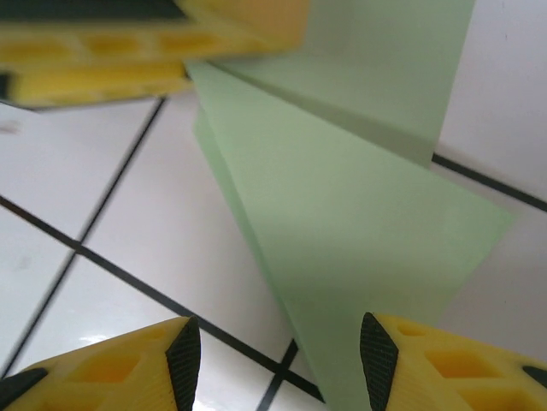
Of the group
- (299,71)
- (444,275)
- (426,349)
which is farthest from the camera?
(299,71)

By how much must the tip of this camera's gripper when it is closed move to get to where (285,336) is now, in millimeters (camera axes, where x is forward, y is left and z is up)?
(35, -3, -14)

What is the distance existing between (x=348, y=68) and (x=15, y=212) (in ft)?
0.527

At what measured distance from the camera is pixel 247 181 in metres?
0.140

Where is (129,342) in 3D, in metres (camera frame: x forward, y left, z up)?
(0.074, 0.032, -0.030)

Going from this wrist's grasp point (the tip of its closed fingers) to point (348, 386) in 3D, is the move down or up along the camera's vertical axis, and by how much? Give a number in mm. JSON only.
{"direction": "down", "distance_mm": 30}

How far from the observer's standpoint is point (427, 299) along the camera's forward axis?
0.124 metres

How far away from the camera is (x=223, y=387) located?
12.8cm

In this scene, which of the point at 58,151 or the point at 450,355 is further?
the point at 58,151

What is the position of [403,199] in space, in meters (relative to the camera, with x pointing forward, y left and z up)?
(0.131, -0.051, 0.004)

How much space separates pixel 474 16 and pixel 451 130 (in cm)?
5.1

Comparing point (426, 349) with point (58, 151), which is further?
point (58, 151)

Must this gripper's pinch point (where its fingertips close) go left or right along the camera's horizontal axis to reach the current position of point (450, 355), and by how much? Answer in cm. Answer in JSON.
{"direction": "right", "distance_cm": 3.5}

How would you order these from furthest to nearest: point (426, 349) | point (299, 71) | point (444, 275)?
point (299, 71)
point (444, 275)
point (426, 349)

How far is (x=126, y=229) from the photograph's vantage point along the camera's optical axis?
0.470 ft

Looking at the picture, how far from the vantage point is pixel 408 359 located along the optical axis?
0.066 meters

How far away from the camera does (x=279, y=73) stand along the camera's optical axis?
0.146 m

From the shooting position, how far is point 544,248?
0.401ft

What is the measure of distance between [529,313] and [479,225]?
0.114 ft

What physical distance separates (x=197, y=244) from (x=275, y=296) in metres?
0.038

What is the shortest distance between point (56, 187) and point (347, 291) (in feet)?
0.440

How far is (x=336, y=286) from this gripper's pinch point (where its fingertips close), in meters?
0.042

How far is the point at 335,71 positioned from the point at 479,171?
0.230 feet

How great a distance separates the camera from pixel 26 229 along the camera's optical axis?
0.149 m

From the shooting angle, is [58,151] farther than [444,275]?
Yes

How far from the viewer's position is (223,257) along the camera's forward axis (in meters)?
0.136

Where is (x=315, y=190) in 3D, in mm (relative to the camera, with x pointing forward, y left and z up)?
(136, -17, 7)
